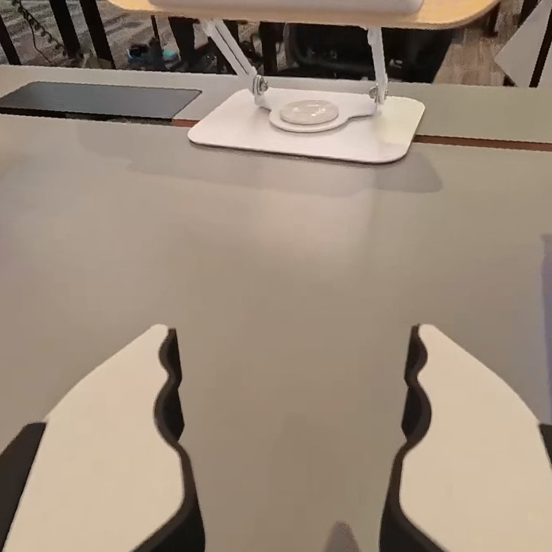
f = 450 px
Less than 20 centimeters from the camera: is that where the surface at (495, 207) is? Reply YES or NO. NO
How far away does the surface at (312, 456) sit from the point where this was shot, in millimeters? About 197 millimeters.
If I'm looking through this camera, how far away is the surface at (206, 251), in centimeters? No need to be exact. The depth is 34 centimeters.
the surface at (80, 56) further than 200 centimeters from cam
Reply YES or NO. YES
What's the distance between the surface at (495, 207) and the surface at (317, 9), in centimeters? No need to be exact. About 20 centimeters apart.
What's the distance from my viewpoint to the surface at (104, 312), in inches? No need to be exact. Approximately 11 inches.
